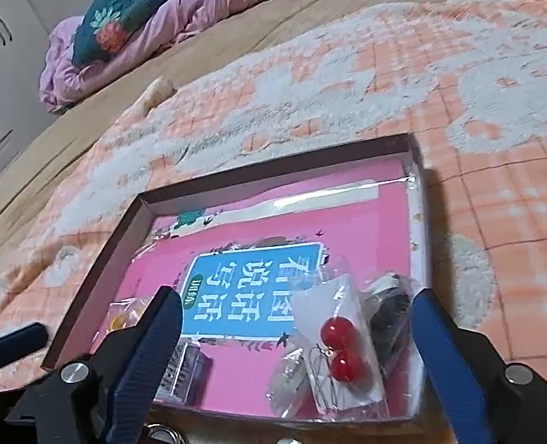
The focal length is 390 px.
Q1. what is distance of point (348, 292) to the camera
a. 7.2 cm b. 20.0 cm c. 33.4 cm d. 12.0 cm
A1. b

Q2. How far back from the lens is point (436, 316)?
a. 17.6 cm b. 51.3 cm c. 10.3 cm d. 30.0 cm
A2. c

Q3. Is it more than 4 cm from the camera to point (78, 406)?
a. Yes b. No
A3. a

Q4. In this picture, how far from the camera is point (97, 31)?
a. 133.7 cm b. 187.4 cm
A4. a

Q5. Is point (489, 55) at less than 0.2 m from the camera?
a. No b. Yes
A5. a

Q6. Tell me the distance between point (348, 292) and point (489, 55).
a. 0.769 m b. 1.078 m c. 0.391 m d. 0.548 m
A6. c

